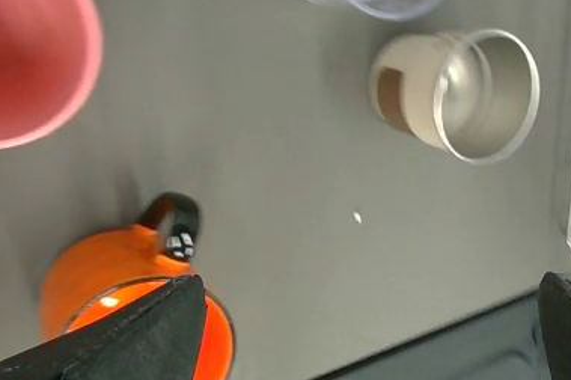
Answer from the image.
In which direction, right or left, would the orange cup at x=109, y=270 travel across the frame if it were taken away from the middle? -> left
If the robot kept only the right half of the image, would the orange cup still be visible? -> no
